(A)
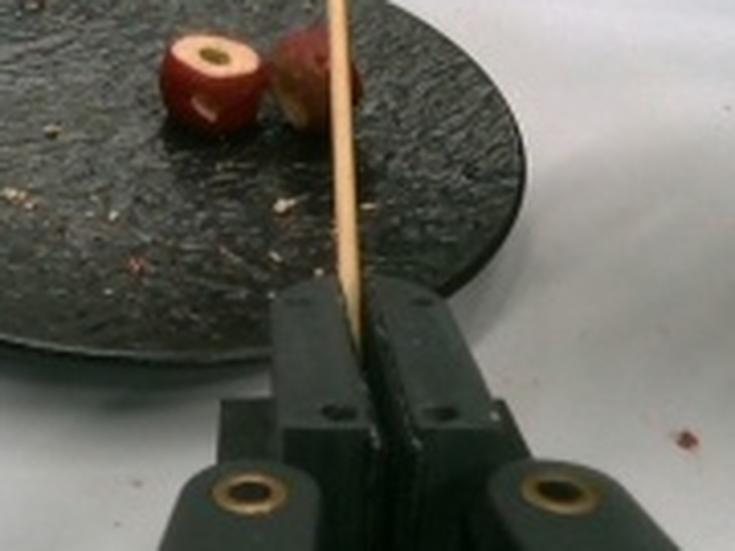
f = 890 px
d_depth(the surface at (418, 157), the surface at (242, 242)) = 4 centimeters
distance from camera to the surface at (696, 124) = 34 centimeters
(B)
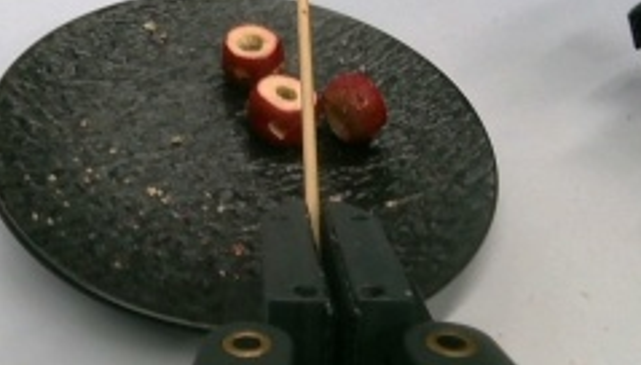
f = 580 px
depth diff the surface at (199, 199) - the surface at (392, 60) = -8 centimeters
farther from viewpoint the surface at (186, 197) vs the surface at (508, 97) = the surface at (508, 97)
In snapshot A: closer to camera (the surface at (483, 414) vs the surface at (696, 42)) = the surface at (483, 414)
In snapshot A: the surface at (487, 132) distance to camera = 27 centimeters
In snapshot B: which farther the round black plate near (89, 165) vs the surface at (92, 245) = the round black plate near (89, 165)
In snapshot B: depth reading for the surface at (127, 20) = 28 centimeters
